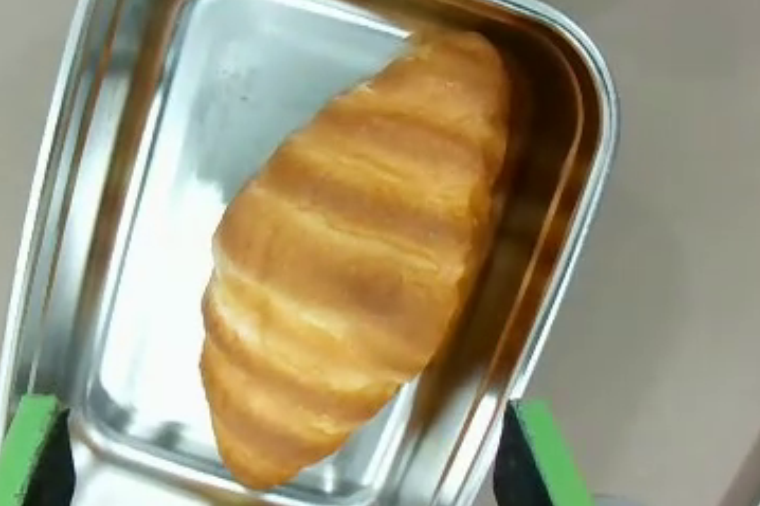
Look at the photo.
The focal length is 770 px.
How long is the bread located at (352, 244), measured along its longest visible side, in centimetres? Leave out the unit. 11.5
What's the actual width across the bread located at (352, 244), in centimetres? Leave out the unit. 6.5
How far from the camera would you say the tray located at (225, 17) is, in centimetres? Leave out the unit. 21.4
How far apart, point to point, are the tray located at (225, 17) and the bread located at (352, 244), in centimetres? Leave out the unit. 7.5
